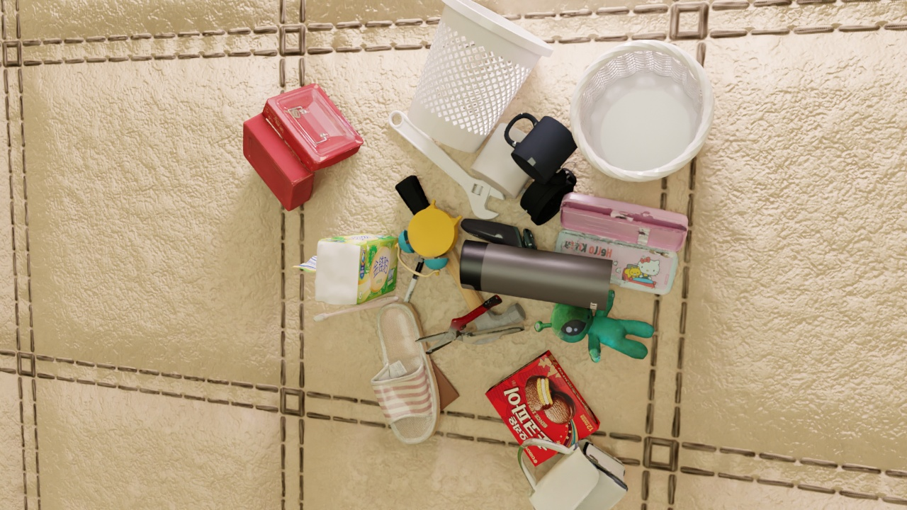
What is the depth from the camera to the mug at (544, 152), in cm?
99.9
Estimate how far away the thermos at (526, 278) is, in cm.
106.0
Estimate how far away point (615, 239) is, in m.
1.03
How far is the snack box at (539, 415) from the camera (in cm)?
113.4
